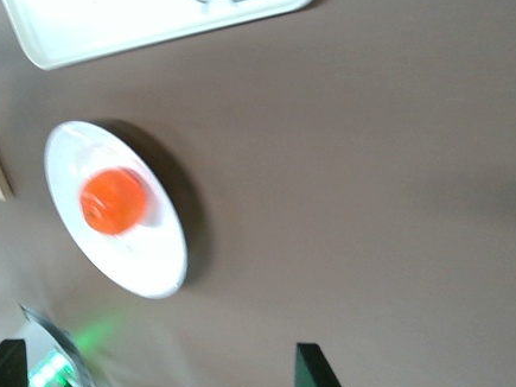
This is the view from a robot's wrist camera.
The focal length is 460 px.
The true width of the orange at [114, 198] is 69 millimetres.
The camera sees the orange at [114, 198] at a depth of 469 millimetres.
